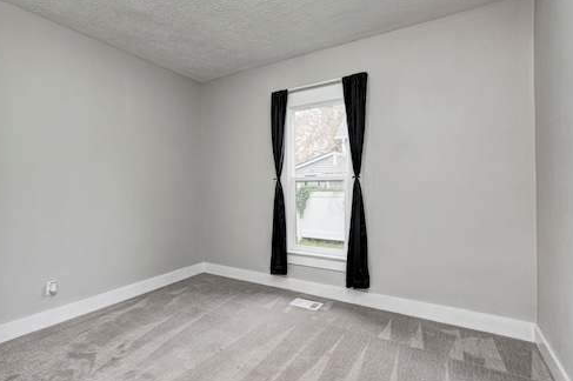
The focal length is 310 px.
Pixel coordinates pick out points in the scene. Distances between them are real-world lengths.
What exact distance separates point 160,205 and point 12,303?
1713 millimetres

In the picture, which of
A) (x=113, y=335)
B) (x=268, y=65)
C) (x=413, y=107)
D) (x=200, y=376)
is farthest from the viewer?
(x=268, y=65)

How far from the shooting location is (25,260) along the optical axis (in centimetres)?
255

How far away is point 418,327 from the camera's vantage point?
9.28 ft

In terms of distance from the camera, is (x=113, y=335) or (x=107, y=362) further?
(x=113, y=335)

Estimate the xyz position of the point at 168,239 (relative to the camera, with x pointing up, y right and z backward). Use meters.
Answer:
(-0.63, -1.54, -3.93)

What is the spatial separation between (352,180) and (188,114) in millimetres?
2431

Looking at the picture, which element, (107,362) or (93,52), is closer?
(107,362)

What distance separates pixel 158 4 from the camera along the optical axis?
8.24 feet

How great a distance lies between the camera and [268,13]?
272cm

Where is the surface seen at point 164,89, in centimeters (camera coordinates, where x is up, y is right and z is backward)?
(128, -157, -384)

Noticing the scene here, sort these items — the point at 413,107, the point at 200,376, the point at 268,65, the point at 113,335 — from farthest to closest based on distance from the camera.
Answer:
1. the point at 268,65
2. the point at 413,107
3. the point at 113,335
4. the point at 200,376

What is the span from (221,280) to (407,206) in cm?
250

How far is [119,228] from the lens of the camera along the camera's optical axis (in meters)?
3.33

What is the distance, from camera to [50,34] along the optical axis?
8.83 feet

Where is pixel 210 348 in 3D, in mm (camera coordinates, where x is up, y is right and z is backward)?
(-1228, -602, -2391)

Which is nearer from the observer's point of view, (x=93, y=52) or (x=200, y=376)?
(x=200, y=376)

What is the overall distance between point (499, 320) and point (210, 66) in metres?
3.99

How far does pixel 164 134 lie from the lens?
3.86 metres

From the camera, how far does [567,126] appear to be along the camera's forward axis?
6.37 ft

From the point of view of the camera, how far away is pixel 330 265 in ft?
11.6

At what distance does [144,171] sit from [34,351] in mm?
2003

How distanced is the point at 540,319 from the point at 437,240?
2.90 ft
